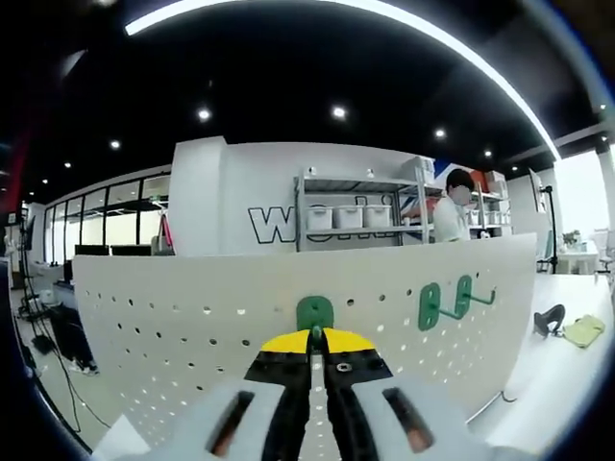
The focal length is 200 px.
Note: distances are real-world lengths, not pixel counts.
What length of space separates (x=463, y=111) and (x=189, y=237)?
4216 mm

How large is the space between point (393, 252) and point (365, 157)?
9.950 feet

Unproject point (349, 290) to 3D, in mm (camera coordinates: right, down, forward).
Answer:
(26, 39, 139)

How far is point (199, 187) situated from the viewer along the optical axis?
2.12 m

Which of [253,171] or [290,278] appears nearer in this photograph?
[290,278]

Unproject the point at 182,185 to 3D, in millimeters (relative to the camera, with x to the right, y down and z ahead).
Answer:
(-1602, -606, 2073)

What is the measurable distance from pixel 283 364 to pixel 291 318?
61 millimetres

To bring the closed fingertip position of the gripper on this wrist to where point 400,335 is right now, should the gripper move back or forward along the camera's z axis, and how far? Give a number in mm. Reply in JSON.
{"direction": "forward", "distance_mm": 20}

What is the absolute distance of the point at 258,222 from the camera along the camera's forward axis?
2.49m

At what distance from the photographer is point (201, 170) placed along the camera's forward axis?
6.991ft

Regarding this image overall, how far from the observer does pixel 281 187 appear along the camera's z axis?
101.22 inches

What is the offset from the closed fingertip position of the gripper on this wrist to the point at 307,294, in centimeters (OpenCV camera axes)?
(-0.1, -1.0, 1.0)

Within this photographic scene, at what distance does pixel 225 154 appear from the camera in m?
2.41

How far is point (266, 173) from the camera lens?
8.379 feet

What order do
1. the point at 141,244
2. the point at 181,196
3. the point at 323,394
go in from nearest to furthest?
the point at 323,394 → the point at 181,196 → the point at 141,244

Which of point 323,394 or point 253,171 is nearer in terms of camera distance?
point 323,394

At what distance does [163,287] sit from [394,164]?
3347 mm

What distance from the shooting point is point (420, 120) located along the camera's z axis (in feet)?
8.02

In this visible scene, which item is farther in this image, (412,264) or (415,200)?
(415,200)

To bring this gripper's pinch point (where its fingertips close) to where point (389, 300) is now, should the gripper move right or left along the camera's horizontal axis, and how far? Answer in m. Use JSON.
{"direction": "right", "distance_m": 0.062}

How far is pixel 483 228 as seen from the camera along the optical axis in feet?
8.20

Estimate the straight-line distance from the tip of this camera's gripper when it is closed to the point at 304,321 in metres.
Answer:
0.01

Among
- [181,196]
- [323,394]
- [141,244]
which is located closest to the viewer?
[323,394]

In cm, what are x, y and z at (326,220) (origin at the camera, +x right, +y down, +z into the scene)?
(14.0, -15.1, 208.5)

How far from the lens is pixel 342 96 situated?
2142 mm

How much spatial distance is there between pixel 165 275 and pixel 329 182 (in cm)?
219.1

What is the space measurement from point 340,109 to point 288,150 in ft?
3.00
